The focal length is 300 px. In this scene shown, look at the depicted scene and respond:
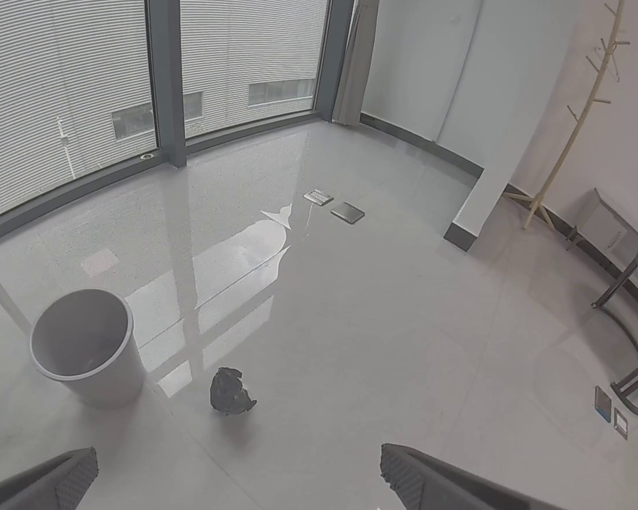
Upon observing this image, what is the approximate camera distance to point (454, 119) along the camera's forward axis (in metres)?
2.288

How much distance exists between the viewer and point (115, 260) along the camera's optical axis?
2.938 ft

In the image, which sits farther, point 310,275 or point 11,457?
point 310,275

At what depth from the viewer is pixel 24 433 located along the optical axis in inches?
15.81

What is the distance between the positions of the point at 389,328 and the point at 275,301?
0.383 meters

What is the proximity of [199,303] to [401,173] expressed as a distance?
5.217ft

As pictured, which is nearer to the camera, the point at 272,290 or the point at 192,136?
the point at 272,290

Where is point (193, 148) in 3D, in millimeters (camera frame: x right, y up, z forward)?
(-681, 631, 1587)

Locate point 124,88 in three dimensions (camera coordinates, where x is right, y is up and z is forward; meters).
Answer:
(-0.849, 0.829, 1.138)

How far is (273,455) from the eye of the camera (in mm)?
587

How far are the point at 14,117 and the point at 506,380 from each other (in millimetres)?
2086

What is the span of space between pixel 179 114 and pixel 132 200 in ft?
1.624

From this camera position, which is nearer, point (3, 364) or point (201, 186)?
point (3, 364)

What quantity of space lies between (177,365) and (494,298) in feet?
4.176

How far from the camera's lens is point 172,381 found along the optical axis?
648mm

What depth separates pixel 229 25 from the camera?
144.1cm

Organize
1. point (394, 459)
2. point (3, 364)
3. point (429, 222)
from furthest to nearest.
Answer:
point (429, 222) > point (3, 364) > point (394, 459)

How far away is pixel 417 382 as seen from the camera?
2.777 feet

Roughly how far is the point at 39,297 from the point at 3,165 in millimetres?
656

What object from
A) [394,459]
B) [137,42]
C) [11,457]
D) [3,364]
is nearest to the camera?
[394,459]

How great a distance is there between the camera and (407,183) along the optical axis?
1.881 m

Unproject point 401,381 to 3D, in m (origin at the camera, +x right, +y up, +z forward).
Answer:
(0.254, -0.355, 0.835)

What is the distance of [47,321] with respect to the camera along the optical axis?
0.449 m
